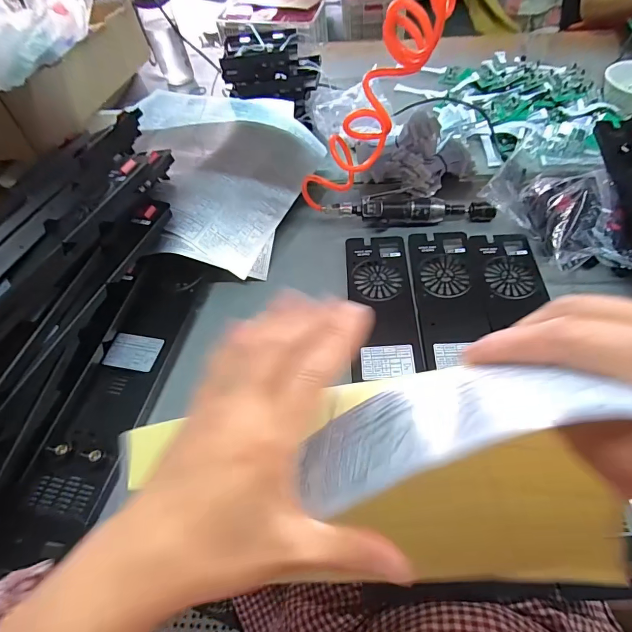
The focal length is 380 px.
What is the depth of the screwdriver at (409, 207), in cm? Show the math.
Edges: (322, 206), (493, 219)
Actual size across the view ≈ 29.0 cm
Size in pixels = √((493 - 322)² + (219 - 206)²) = 171 px
Depth = focal length × actual size / size in pixels = 380 × 29.0 / 171 = 64.4 cm
